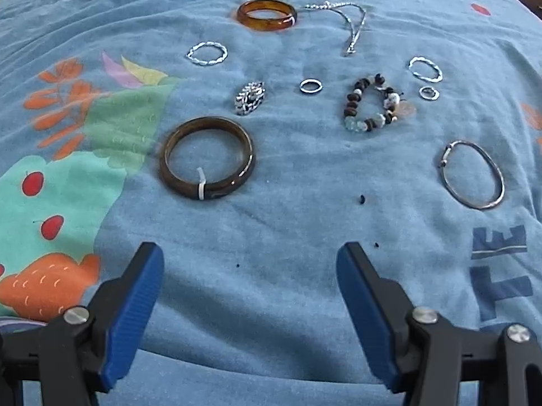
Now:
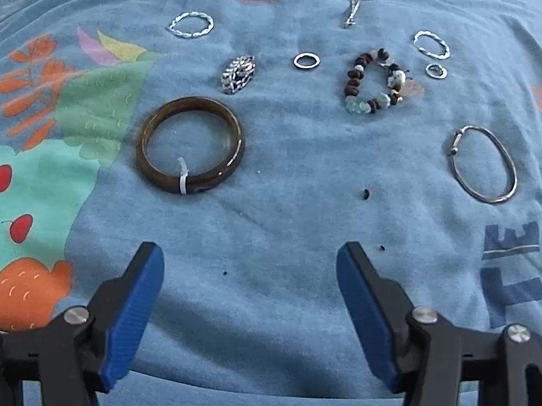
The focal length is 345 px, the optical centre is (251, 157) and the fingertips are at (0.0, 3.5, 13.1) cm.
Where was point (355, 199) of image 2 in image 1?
[352, 204]
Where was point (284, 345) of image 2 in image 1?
[289, 326]
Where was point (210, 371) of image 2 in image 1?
[223, 349]
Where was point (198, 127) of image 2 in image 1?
[214, 143]
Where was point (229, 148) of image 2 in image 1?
[241, 161]
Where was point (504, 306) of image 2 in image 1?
[494, 301]
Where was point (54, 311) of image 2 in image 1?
[82, 297]
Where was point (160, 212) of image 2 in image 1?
[181, 214]
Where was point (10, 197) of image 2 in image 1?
[42, 200]
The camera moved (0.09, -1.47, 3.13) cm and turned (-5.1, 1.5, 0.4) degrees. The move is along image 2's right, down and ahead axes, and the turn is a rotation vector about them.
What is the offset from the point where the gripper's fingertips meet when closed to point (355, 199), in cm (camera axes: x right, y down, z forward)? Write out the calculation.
In image 1: (352, 204)
Lens distortion: small
Corrected for the turn = (352, 204) rotated by (5.1, -1.5, -0.4) degrees = (342, 172)
Shift in y = 172 - 199 = -27 px
Pixels from centre = 172 - 157 = 15 px
Depth = (focal length * move down - pixels from centre * move ahead) / shift = (345 * (-1.47) - 15 * 3.13) / (-27) = (-507.15 - 46.95) / (-27) = -554.1 / (-27) = 20.5 cm
Right of the camera ≈ 6.4 cm
Down from the camera ≈ 2.6 cm
From the fingertips = (right, down, depth) - fingertips = (6.4, 2.6, 20.5) - (0.0, 3.5, 13.1) = (6.4, -0.9, 7.4) cm
If I closed now, would that point be between the fingertips? no
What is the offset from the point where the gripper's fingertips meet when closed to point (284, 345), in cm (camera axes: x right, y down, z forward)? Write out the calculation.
In image 1: (289, 326)
Lens distortion: too large to triangulate
Depth by eye ≈ 15.3 cm
Right of the camera ≈ 1.7 cm
Down from the camera ≈ 9.4 cm
From the fingertips = (right, down, depth) - fingertips = (1.7, 9.4, 15.3) - (0.0, 3.5, 13.1) = (1.7, 5.9, 2.2) cm
If I closed now, would that point be between the fingertips? no
